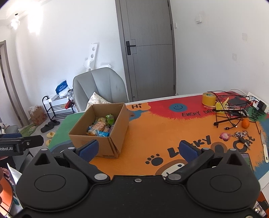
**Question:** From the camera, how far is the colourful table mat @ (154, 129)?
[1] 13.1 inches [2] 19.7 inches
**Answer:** 2

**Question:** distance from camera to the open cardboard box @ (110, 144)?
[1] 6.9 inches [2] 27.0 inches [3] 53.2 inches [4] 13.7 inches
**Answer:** 4

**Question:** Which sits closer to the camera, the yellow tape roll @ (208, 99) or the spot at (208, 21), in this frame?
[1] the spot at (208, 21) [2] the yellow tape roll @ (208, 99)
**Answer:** 2

